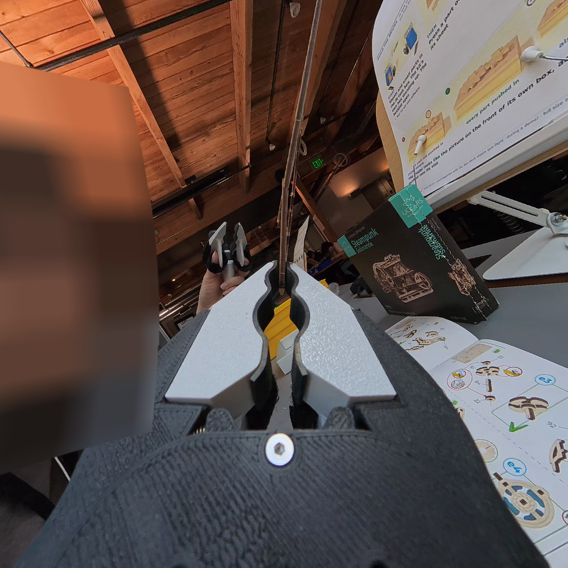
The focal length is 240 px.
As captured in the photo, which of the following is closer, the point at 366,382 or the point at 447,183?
the point at 366,382

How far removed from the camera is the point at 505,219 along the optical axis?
1.40 m

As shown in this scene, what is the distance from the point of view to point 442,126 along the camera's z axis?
296mm

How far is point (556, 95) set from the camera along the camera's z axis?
0.19 metres

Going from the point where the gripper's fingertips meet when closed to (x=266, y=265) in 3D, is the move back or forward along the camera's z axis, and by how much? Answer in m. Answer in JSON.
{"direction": "back", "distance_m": 0.028}

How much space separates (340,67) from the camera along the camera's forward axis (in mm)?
4038

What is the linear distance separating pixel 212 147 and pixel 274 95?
1256 mm

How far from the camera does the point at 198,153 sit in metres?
3.88

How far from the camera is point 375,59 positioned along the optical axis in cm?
37.8

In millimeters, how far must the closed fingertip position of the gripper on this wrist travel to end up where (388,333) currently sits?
287

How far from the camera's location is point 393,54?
34.1 centimetres

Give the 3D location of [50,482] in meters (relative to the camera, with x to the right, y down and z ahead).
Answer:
(-0.279, 0.238, 0.285)

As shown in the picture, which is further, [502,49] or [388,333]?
[388,333]

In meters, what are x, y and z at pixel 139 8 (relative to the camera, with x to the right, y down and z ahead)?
(-1.198, -2.280, 1.972)

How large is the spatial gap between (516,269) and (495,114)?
189 millimetres

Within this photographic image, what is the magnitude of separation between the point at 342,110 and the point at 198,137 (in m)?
3.19

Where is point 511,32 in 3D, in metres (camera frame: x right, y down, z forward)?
(0.202, -0.223, 0.212)

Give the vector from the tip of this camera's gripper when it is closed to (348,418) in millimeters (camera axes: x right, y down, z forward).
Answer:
(17, 46, -94)

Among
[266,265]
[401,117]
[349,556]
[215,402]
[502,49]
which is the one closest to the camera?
[349,556]

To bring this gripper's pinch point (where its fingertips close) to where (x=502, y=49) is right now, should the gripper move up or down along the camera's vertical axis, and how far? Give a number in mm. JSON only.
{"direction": "up", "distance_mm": 204}

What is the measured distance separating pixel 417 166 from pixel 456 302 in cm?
20.7

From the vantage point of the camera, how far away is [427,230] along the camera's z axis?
0.27 metres

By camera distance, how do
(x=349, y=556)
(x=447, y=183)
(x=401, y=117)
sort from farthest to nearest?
(x=401, y=117) > (x=447, y=183) > (x=349, y=556)

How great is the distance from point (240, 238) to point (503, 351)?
0.38 metres

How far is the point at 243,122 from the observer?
3524mm

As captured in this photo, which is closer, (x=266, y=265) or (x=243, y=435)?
(x=243, y=435)

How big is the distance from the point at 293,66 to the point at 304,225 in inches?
131.17
